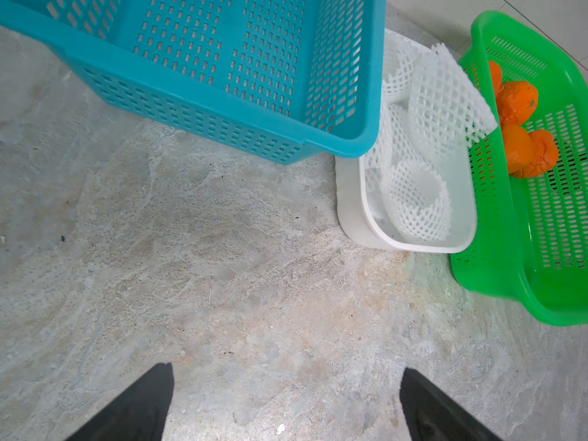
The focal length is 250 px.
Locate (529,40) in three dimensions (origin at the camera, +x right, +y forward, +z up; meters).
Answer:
(0.337, 0.370, 0.240)

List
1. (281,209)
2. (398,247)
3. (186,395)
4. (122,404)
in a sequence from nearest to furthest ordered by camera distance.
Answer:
(122,404)
(186,395)
(398,247)
(281,209)

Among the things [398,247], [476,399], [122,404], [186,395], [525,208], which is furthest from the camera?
[525,208]

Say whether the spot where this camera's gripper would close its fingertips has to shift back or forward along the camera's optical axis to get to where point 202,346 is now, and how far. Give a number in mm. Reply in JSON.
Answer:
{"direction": "forward", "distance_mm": 116}

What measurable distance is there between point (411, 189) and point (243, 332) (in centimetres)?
21.2

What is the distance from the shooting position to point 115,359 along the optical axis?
0.605ft

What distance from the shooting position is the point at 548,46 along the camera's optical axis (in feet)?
1.247

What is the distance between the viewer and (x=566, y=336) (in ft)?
1.363

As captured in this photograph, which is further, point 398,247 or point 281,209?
point 281,209

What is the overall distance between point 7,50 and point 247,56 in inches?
8.01

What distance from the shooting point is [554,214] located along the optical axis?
407mm

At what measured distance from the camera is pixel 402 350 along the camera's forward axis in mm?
286

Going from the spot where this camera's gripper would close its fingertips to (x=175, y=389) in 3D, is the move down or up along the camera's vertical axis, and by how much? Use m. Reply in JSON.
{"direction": "down", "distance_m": 0.075}

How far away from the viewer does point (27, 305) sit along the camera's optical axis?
6.78 inches

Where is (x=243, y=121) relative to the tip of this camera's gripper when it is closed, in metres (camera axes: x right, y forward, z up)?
(-0.031, 0.066, 0.113)

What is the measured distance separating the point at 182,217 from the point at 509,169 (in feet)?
1.516

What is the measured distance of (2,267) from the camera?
0.171 meters

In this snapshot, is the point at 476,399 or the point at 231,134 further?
the point at 476,399

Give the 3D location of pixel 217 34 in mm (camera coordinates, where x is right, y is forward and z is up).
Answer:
(-85, 279, 192)

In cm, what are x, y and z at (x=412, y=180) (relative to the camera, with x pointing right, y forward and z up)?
(12.0, 25.6, 3.7)

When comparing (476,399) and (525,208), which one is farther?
(525,208)

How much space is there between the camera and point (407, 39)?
30.7cm

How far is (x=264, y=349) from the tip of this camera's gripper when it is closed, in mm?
150

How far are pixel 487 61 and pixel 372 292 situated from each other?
28.8cm

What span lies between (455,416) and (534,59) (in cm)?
54.0

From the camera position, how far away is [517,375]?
0.352 metres

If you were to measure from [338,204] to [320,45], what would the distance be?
0.178m
